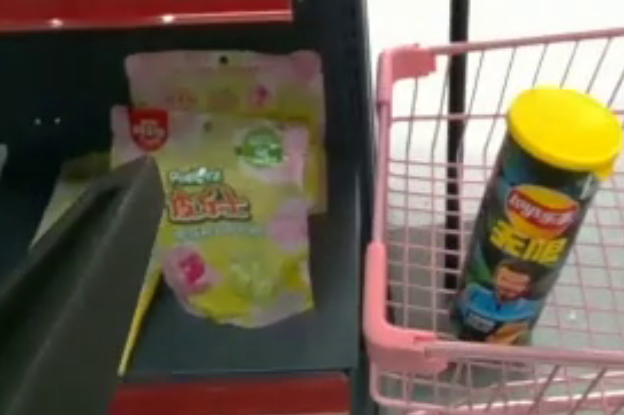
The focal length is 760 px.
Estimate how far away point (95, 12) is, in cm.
37.5
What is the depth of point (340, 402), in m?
0.673
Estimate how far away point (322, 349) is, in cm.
68.2
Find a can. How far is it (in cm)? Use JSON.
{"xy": [563, 141], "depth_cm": 42.8}
